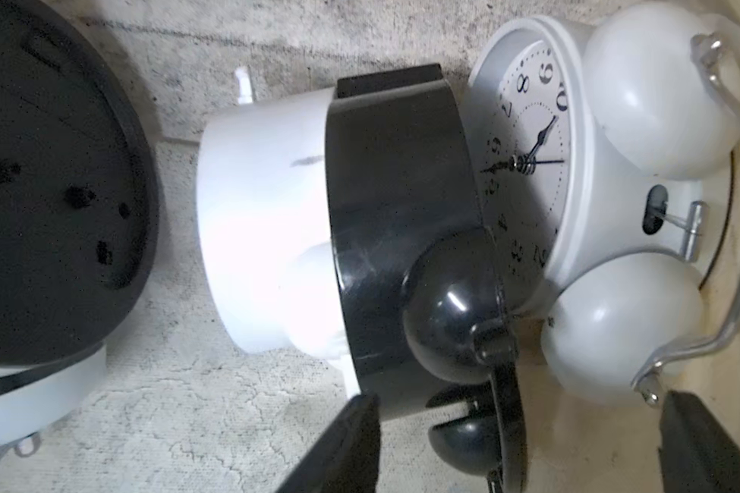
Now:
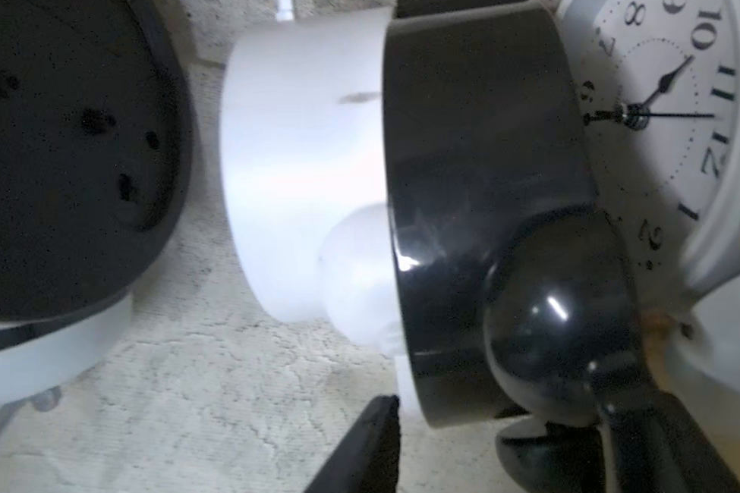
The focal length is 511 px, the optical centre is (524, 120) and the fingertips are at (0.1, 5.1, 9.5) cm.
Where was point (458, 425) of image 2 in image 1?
[398, 420]
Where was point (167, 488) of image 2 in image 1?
out of view
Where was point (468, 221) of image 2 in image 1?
[391, 244]
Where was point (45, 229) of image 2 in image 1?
[40, 289]
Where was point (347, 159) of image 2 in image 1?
[297, 208]
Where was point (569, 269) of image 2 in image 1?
[460, 269]
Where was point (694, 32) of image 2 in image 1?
[558, 98]
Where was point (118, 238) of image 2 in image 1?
[96, 295]
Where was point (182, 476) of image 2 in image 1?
out of view
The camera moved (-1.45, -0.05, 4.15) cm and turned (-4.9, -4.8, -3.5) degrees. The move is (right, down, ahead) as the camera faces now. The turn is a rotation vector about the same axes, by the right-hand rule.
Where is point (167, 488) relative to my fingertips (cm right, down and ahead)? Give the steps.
Same point in image 1: out of view, so can't triangulate
Depth by eye ≈ 15.8 cm
Right of the camera ≈ -11.1 cm
Down from the camera ≈ 10.7 cm
Offset = (right, down, depth) - fingertips = (-11.1, 10.7, 15.8) - (0.1, 5.1, 9.5) = (-11.2, 5.6, 6.3) cm
Would the fingertips close on that exact spot? no
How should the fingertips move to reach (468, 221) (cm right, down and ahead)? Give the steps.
Same point in image 1: (391, 244)
Lens distortion: small
With the camera's turn undone = (391, 244) rotated by (4.9, 4.8, 3.5) degrees = (432, 190)
Parallax in x = 432 - 468 = -36 px
Pixels from centre = 432 - 524 = -92 px
Depth = (focal length × move right - pixels from centre × move ahead) / parallax = (511 × (-1.45) - (-92) × 4.15) / (-36) = (-740.95 - (-381.8)) / (-36) = -359.15 / (-36) = 10.0 cm
Right of the camera ≈ -1.1 cm
Down from the camera ≈ 1.8 cm
Offset = (right, down, depth) - fingertips = (-1.1, 1.8, 10.0) - (0.1, 5.1, 9.5) = (-1.2, -3.3, 0.5) cm
Would the fingertips close on that exact spot? no
